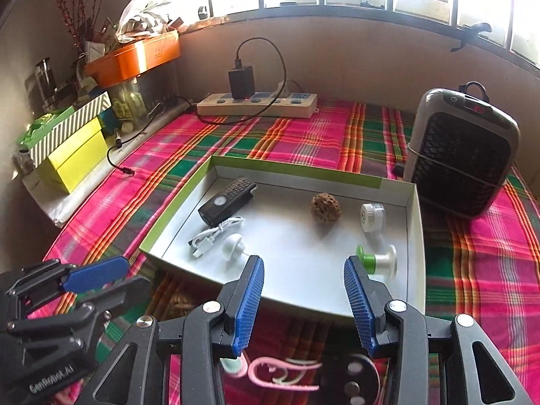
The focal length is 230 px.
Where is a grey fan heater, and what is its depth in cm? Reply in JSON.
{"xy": [462, 147], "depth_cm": 18.2}
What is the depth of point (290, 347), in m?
0.152
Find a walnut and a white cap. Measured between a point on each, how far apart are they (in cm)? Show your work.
Walnut: pixel (325, 207), depth ≈ 21.7 cm
White cap: pixel (372, 213), depth ≈ 20.8 cm
Offset across the image ≈ 4.3 cm
Depth offset = 21.7 - 20.8 = 0.9 cm
Distance = √(offset across the image² + depth offset²) = √(4.3² + 0.9²) = 4.4 cm
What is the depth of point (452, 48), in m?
0.319
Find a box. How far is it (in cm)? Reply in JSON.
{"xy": [304, 254], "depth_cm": 21.1}
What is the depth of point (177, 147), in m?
0.362
